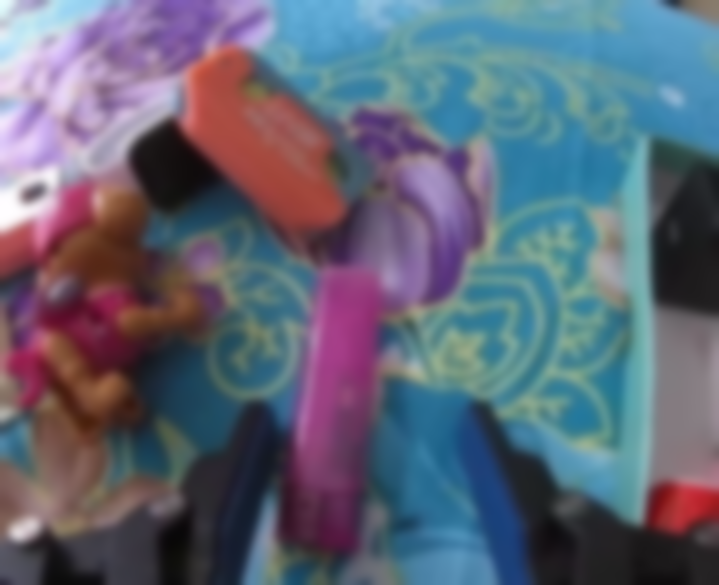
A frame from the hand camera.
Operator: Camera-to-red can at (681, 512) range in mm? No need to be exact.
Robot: Approx. 85 millimeters
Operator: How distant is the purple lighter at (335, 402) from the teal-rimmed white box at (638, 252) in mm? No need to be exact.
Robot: Approx. 96 millimeters
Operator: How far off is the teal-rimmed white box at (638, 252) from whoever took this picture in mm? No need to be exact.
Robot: Approx. 124 millimeters
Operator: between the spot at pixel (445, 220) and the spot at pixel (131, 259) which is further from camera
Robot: The spot at pixel (445, 220)
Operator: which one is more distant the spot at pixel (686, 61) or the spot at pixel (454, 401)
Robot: The spot at pixel (686, 61)
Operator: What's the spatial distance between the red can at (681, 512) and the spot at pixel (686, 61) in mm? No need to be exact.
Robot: Approx. 253 millimeters
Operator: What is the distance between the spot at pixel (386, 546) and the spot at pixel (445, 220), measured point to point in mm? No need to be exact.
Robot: Approx. 106 millimeters
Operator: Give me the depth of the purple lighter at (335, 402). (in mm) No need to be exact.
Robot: Approx. 120 millimeters
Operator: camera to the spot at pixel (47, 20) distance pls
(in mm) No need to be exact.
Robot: Approx. 285 millimeters
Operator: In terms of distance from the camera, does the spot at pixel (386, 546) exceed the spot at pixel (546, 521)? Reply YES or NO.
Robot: YES
